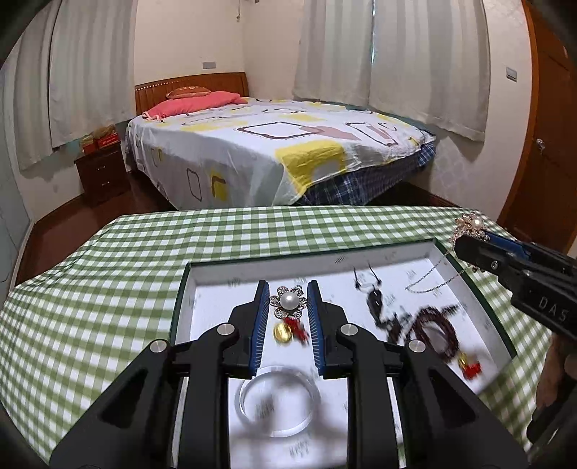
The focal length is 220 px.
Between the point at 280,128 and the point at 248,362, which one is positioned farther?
the point at 280,128

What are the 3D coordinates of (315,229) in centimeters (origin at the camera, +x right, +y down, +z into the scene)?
(4.3, -0.6, 36.6)

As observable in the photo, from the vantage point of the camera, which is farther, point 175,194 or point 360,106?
point 360,106

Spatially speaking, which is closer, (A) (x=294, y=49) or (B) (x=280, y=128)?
(B) (x=280, y=128)

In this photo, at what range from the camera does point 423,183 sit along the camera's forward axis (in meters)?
1.455

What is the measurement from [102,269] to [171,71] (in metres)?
2.364

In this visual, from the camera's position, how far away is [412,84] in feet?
3.593

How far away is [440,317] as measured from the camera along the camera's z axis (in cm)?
19.9

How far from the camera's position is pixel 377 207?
432mm

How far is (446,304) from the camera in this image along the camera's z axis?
21.5 cm

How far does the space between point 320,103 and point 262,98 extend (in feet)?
3.047

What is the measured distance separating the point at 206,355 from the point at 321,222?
338mm

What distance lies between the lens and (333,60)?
138.3 cm

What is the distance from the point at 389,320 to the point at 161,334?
239 mm

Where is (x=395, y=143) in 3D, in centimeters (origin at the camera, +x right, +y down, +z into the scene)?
(49.0, -41.4, 88.4)

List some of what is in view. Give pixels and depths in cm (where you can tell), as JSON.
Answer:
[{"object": "open tray", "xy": [202, 289], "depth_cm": 23.9}, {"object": "pink pillow", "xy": [195, 103], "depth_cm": 153.7}, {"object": "bed", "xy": [274, 144], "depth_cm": 47.6}, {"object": "silver flower brooch", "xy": [289, 302], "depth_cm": 12.2}, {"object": "thin silver chain", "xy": [431, 278]}, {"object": "dark nightstand", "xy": [103, 173], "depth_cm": 132.6}]

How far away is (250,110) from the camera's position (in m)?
1.177

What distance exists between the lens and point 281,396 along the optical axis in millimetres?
147
